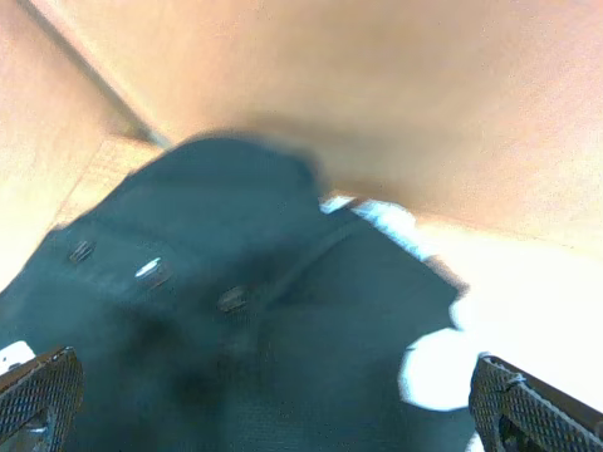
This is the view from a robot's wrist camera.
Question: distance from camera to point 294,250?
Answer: ~17.3 centimetres

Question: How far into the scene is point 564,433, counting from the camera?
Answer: ~6.8 centimetres

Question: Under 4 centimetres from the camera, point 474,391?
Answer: No

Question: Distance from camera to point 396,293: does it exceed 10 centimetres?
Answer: Yes

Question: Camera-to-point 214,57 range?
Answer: ~25.1 centimetres

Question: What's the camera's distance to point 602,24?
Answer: ~15.6 centimetres

